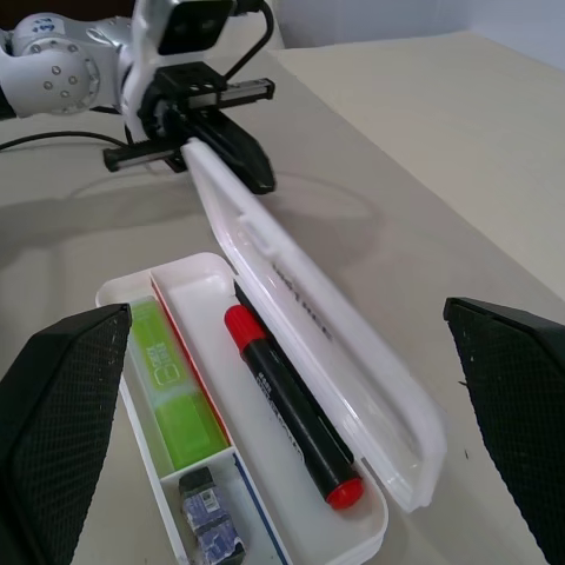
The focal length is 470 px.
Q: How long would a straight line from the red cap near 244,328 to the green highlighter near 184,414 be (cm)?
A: roughly 6 centimeters
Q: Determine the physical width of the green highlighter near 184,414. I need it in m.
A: roughly 0.03 meters
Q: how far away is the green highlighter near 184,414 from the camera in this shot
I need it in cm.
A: roughly 23 centimeters
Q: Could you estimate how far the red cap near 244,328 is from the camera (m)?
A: roughly 0.27 meters
